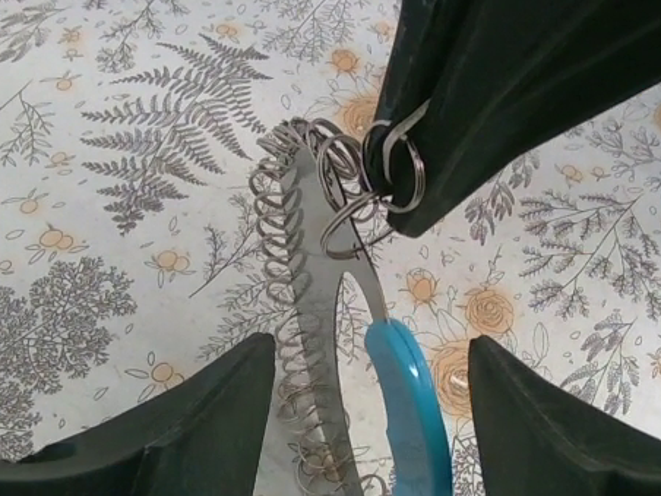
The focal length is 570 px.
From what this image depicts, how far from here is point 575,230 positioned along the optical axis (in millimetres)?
329

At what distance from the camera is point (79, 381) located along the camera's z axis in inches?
10.50

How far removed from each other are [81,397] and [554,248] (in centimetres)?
25.9

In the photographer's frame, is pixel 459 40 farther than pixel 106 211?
No

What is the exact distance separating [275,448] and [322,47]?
264 millimetres

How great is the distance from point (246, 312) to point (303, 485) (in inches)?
3.47

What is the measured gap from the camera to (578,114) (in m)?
0.110

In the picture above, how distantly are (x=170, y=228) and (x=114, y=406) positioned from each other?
0.096 meters

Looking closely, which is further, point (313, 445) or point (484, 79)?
point (313, 445)

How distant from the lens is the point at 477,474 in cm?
25.4

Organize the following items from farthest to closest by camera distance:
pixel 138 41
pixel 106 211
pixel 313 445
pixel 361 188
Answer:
pixel 138 41
pixel 106 211
pixel 313 445
pixel 361 188

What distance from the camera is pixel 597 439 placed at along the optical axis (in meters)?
0.076

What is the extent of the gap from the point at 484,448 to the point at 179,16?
1.196 ft

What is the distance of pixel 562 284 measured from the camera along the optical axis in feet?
1.015

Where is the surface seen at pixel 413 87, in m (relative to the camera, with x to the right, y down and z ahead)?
(0.014, -0.027, 0.096)

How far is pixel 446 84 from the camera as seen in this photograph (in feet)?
0.297

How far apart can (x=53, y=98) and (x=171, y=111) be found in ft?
0.224

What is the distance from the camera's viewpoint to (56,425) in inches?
10.09

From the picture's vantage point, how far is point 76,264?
29.7 centimetres

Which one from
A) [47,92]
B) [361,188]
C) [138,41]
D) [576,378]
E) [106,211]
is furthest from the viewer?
[138,41]

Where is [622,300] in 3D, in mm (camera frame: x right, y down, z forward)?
(165, 30, 307)

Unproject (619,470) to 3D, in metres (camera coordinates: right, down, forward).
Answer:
(0.032, 0.025, 0.060)
